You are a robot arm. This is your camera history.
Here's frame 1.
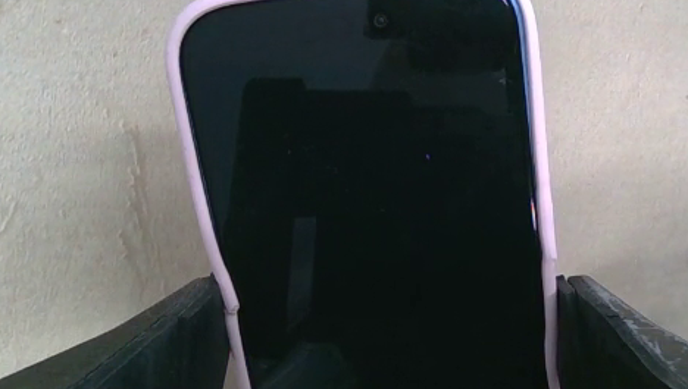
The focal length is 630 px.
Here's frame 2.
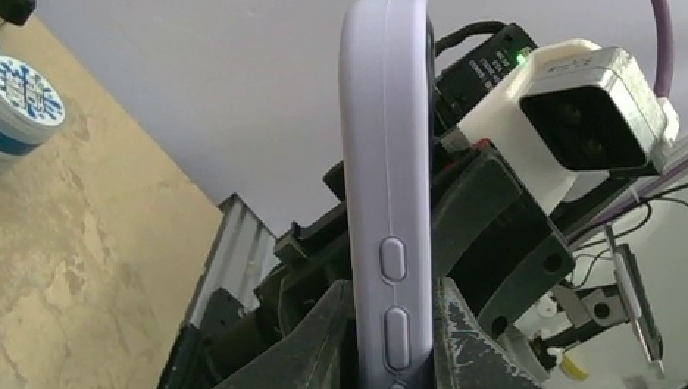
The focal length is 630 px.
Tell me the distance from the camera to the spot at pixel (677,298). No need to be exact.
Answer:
2880 millimeters.
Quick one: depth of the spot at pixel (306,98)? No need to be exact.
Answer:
758 millimeters.
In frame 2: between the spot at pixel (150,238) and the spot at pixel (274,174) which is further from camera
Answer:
The spot at pixel (274,174).
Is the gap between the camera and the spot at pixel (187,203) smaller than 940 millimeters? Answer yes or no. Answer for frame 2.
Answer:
Yes.
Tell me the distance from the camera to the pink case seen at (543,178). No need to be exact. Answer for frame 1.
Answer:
128 millimeters.
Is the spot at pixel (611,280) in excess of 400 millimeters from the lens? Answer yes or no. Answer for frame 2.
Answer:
Yes.
